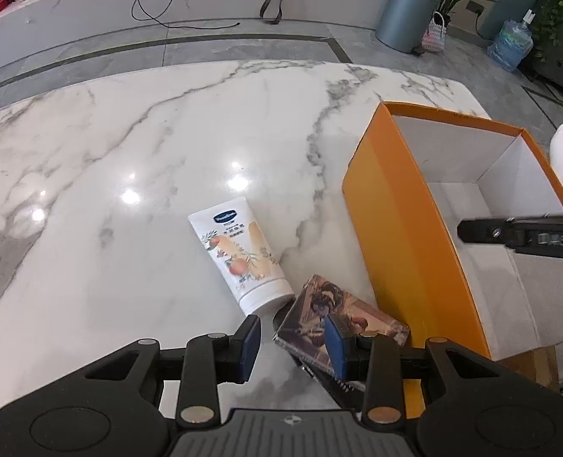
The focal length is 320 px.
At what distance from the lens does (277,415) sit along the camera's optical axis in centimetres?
5.9

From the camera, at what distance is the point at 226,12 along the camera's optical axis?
1.277 meters

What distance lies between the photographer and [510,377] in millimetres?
59

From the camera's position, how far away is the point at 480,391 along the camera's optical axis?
0.187 ft

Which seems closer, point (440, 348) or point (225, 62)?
point (440, 348)

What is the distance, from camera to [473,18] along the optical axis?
165.0 cm

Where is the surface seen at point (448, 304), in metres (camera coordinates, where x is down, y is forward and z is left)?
(0.046, 0.176, -0.104)

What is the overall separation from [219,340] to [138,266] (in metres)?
0.186

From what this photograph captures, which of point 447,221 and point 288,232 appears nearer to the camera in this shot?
point 288,232

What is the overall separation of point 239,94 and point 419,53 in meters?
1.528

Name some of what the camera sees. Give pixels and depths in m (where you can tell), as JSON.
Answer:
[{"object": "grey bin", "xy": [408, 13], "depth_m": 1.229}, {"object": "orange box", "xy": [401, 235], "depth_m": 0.227}, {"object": "white lotion tube", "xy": [239, 256], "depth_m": 0.252}, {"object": "printed cover", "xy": [329, 307]}, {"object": "water jug", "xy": [510, 45]}, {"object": "marble table", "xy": [120, 175], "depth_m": 0.301}]

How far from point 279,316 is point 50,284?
21.2 centimetres

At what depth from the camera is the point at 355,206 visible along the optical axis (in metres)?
0.303

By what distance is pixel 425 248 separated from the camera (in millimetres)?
199

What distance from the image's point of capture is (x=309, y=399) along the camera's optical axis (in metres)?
0.223

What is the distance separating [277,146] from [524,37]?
8.165ft

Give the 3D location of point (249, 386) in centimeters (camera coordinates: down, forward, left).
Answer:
(12.1, 22.3, 2.6)

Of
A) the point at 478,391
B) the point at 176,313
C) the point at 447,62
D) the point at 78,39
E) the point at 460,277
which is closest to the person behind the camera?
the point at 478,391
